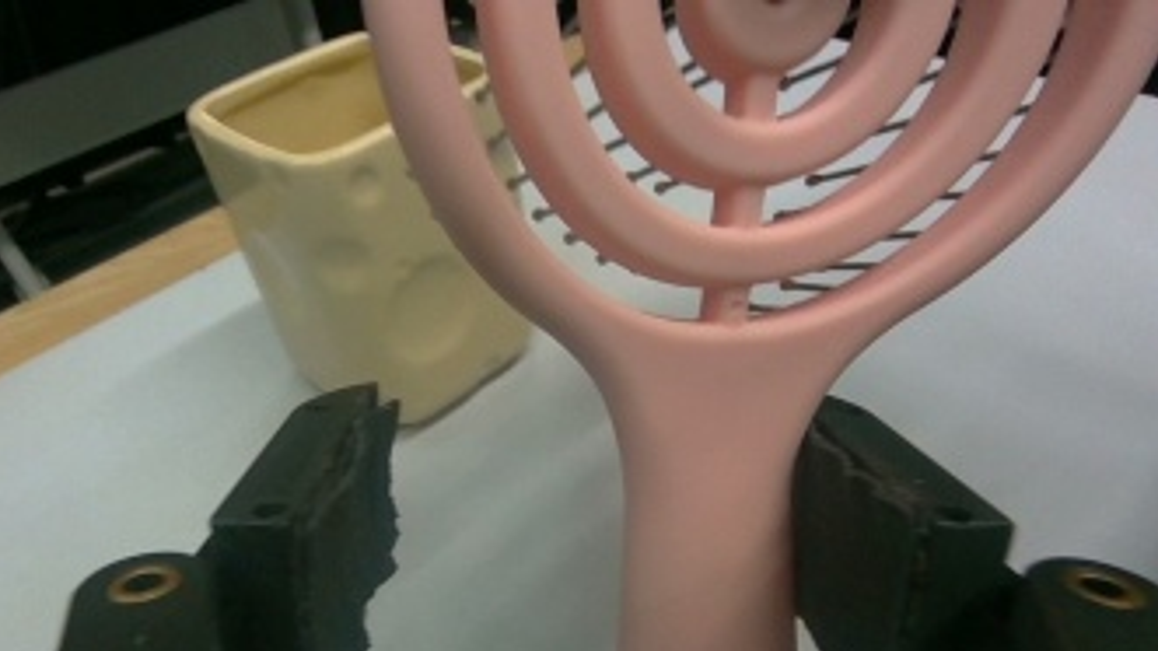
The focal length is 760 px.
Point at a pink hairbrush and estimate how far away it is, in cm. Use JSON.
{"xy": [711, 383], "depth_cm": 8.6}
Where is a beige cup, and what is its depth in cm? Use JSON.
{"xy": [386, 316], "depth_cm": 24.1}
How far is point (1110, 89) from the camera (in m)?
0.075
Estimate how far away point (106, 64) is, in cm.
144.4
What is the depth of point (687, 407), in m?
0.087
